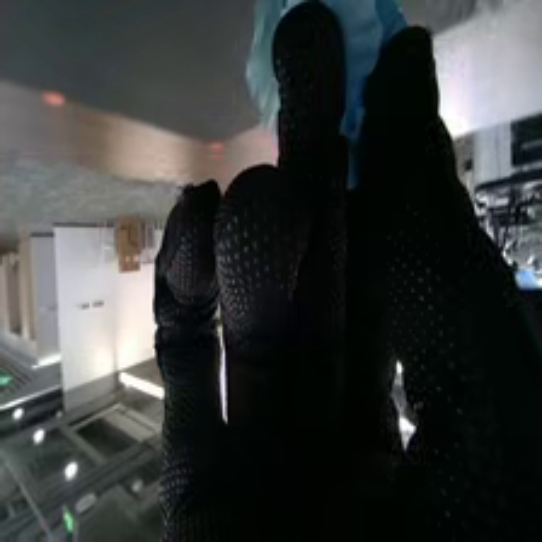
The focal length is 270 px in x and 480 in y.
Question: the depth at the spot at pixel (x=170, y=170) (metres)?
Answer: Approx. 0.397 m.

